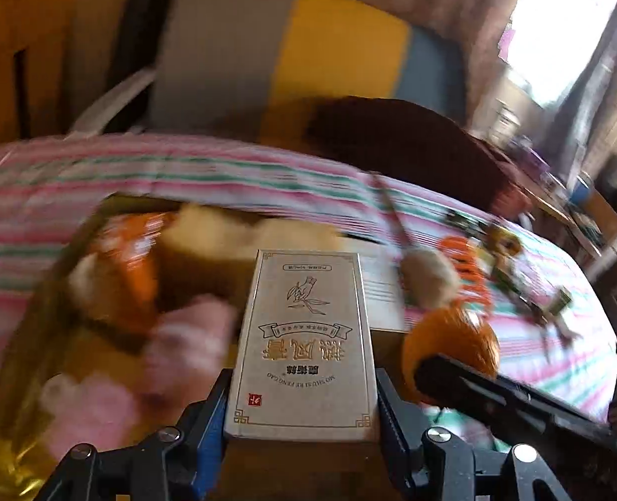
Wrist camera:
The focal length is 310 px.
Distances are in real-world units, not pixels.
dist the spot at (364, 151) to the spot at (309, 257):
29.3 in
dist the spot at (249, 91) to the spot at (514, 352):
36.4 in
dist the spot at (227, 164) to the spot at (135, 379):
12.1 in
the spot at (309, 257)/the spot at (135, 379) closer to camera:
the spot at (309, 257)
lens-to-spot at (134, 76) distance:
26.7 in
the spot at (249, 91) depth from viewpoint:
33.2 in
